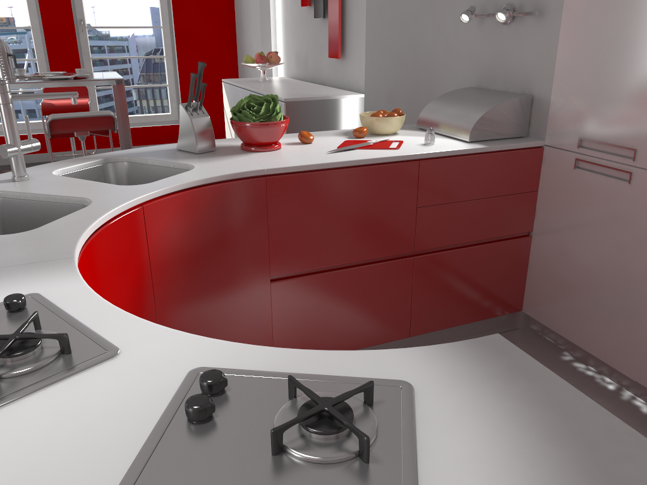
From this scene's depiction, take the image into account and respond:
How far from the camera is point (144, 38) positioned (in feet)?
20.2

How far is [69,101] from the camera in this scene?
16.1 feet

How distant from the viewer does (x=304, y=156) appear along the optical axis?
205 cm

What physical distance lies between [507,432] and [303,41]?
494 cm

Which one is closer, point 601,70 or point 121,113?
point 601,70

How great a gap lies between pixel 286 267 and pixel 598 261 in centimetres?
119

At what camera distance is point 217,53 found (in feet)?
20.9

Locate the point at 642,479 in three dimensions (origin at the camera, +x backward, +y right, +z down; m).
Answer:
(-0.57, 0.33, 0.24)

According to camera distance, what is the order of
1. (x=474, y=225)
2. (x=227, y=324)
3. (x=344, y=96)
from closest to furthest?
(x=227, y=324), (x=474, y=225), (x=344, y=96)

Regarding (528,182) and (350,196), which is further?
(528,182)

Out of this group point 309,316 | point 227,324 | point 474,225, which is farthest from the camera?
point 474,225

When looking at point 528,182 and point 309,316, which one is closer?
point 309,316

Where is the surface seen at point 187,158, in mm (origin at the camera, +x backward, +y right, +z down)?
(-2035, -495, -306)

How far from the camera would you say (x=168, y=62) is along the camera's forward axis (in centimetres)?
631

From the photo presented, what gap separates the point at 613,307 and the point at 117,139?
5.54 m

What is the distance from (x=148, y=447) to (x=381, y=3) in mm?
3242

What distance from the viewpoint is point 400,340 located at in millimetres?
2421

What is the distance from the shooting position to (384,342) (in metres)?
2.32

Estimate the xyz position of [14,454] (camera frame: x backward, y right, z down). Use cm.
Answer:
(-61, -34, 23)

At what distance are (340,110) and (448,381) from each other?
343cm

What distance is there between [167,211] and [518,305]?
5.46 feet

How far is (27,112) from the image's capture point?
234 inches

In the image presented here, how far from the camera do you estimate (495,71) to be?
2.52 metres
